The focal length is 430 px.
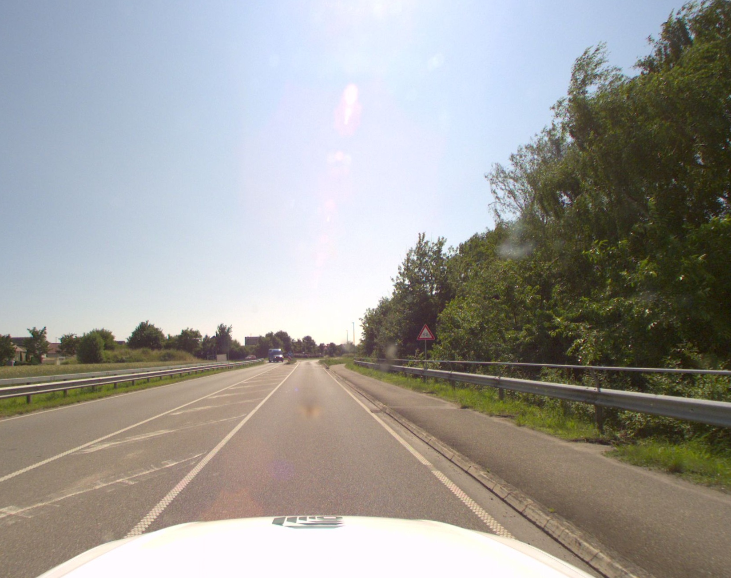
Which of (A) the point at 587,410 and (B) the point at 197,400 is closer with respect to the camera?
(A) the point at 587,410

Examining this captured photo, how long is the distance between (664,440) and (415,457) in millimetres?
3865

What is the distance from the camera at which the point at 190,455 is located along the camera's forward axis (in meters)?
6.01

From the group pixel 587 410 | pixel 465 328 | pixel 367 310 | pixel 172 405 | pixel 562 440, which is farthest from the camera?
pixel 367 310

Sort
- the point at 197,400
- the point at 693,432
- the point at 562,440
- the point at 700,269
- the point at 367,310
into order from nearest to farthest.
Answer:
the point at 693,432, the point at 562,440, the point at 700,269, the point at 197,400, the point at 367,310

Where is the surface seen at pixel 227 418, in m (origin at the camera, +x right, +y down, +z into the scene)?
(-3.37, 3.09, 9.80)

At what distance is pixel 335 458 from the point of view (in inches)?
233

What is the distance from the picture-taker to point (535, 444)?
22.8ft

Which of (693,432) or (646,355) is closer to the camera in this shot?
(693,432)

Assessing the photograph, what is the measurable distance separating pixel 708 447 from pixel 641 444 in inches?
27.5

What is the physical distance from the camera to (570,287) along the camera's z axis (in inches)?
703

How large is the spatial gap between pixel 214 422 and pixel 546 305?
11.3 metres

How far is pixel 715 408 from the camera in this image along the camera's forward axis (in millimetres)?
6052

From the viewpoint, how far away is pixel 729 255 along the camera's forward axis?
906 cm

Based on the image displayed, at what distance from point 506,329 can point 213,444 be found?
1342 centimetres

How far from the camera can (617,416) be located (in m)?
8.59

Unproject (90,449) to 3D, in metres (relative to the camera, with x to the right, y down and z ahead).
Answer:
(-4.57, 2.59, 6.29)

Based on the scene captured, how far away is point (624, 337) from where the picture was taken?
10.5 m

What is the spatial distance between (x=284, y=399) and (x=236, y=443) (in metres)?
7.46

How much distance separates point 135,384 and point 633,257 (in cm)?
1967

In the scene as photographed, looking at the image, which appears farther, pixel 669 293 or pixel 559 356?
pixel 559 356

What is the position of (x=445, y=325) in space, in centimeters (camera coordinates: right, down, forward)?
(397, 197, 2316)

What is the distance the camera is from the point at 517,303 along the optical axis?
17.3 meters
